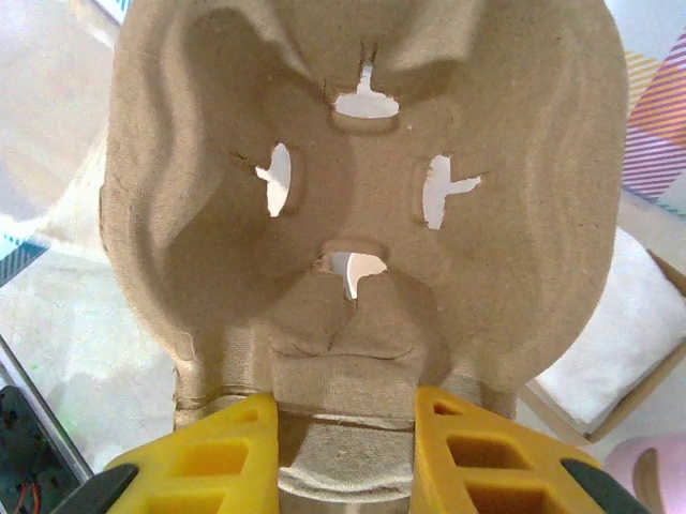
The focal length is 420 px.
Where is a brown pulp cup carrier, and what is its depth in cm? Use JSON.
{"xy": [366, 160], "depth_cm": 13.2}
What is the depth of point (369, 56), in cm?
11.1
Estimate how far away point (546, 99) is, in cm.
8.9
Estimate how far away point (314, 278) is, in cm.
12.0
